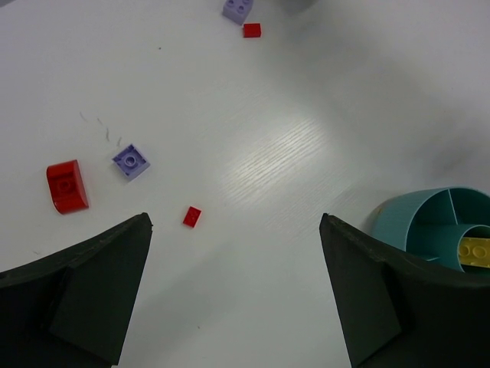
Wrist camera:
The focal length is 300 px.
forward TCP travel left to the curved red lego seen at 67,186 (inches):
5.9
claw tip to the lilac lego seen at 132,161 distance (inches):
10.7
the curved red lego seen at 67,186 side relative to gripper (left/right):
left
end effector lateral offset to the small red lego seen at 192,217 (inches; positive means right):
-2.5
